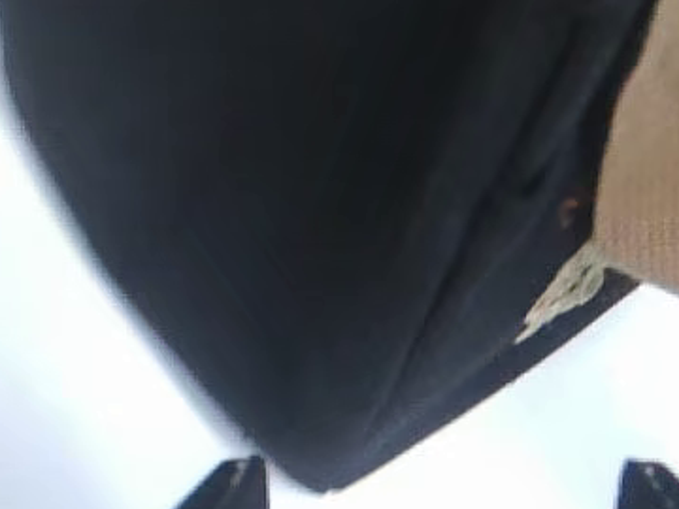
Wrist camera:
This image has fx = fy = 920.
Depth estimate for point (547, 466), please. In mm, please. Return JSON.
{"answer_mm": 237}
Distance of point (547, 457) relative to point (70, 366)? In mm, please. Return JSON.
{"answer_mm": 121}
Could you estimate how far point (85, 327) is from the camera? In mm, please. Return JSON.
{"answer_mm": 229}
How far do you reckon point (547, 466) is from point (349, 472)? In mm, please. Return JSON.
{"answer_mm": 55}
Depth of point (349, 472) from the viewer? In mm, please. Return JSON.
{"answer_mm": 220}
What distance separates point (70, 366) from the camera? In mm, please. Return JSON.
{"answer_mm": 225}
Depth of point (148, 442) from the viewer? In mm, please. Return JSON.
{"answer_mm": 223}
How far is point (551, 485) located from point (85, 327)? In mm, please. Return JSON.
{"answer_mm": 123}
